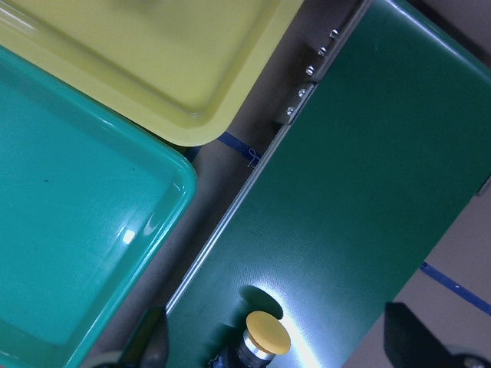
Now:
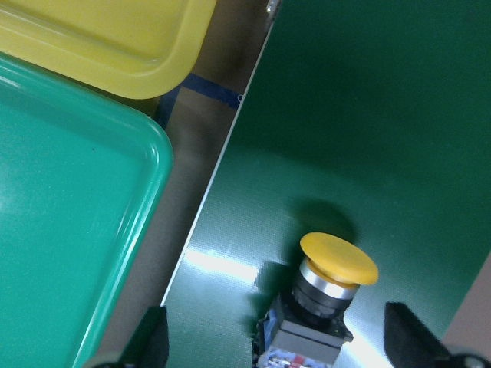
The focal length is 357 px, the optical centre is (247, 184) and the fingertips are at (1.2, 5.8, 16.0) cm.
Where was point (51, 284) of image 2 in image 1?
[78, 265]
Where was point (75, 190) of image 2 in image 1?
[113, 196]
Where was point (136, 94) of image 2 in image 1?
[182, 142]
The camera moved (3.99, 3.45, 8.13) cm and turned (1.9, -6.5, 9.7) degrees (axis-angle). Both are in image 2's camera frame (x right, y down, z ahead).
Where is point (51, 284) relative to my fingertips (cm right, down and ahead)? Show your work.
In image 1: (78, 265)
Lens distortion: small
Corrected for the turn = (78, 265) rotated by (-1.9, 6.5, -9.7) degrees = (140, 297)
Parallax in x = 140 − 51 = 89 px
Pixels from centre = 140 − 247 = -107 px
Depth = (focal length × move right − pixels from centre × move ahead) / parallax = (357 × 3.99 − (-107) × 8.13) / 89 = (1424.43 − (-869.91)) / 89 = 2294.34 / 89 = 25.8 cm
Right of the camera = (x − centre x) × depth / focal length = (51 − 247) × 25.8 / 357 = -14.2 cm
Down from the camera = (y − centre y) × depth / focal length = (284 − 184) × 25.8 / 357 = 7.2 cm
Offset = (right, down, depth) − fingertips = (-14.2, 7.2, 25.8) − (1.2, 5.8, 16.0) = (-15.4, 1.4, 9.8) cm
Between the fingers? no
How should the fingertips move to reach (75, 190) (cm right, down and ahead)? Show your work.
In image 1: (113, 196)
Lens distortion: small
Corrected for the turn = (113, 196) rotated by (-1.9, 6.5, -9.7) degrees = (162, 226)
Parallax in x = 162 − 75 = 87 px
Pixels from centre = 162 − 247 = -85 px
Depth = (focal length × move right − pixels from centre × move ahead) / parallax = (357 × 3.99 − (-85) × 8.13) / 87 = (1424.43 − (-691.05)) / 87 = 2115.48 / 87 = 24.3 cm
Right of the camera = (x − centre x) × depth / focal length = (75 − 247) × 24.3 / 357 = -11.7 cm
Down from the camera = (y − centre y) × depth / focal length = (190 − 184) × 24.3 / 357 = 0.4 cm
Offset = (right, down, depth) − fingertips = (-11.7, 0.4, 24.3) − (1.2, 5.8, 16.0) = (-12.9, -5.4, 8.3) cm
Between the fingers? no
